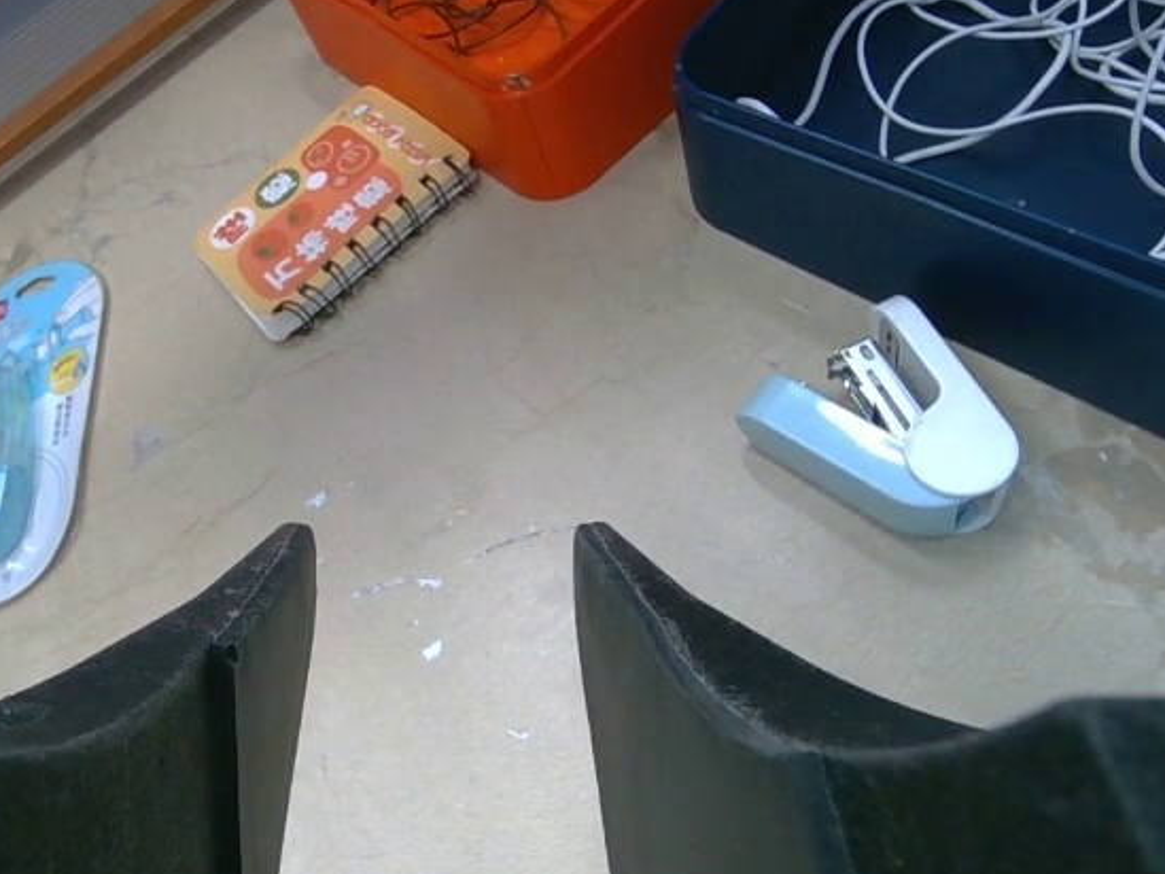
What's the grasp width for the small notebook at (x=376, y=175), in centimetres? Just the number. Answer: 10.5
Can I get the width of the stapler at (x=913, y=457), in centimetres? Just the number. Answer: 4.6
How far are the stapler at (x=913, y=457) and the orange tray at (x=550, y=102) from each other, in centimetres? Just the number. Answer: 16.3
